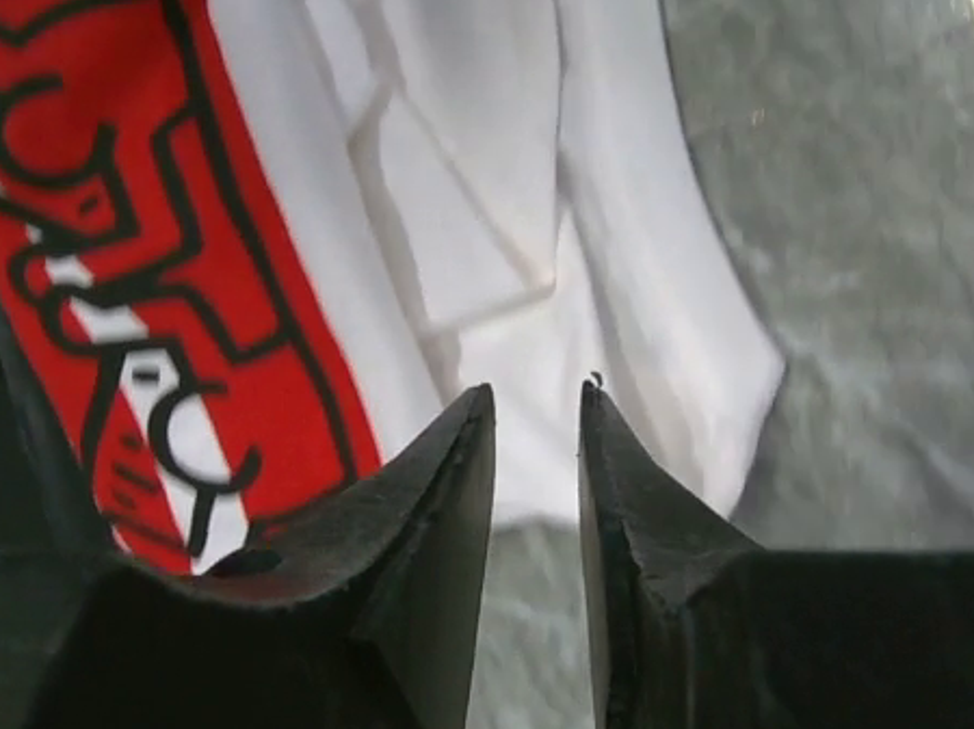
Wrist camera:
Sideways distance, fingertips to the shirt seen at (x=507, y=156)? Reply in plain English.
To be in line with the shirt seen at (x=507, y=156), the fingertips should slide 1.5 centimetres to the left.
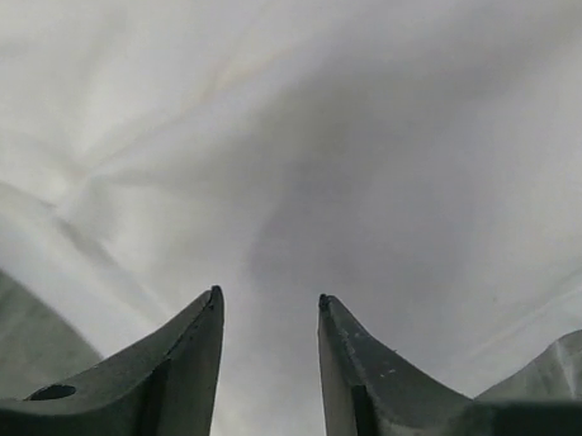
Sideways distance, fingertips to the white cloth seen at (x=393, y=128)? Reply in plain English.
To be in line with the white cloth seen at (x=393, y=128), the fingertips should slide 4.2 centimetres to the right.
